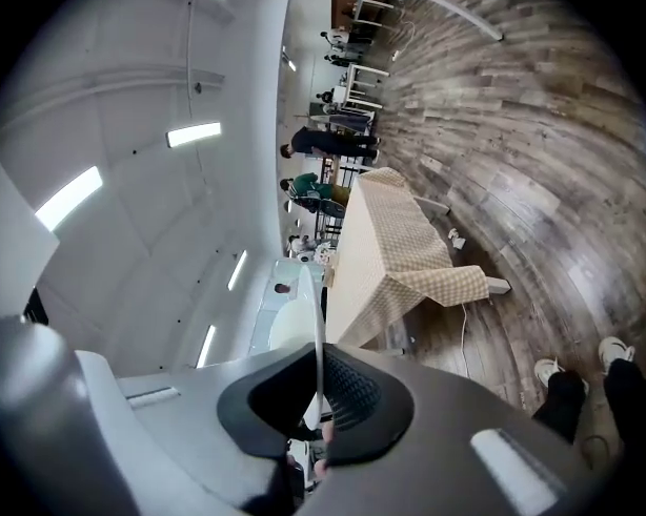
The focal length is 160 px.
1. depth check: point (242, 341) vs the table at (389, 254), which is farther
point (242, 341)
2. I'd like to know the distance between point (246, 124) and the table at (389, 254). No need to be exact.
about 14 feet
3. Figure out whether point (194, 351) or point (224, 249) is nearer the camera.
point (194, 351)
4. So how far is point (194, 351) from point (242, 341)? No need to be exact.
about 4 feet
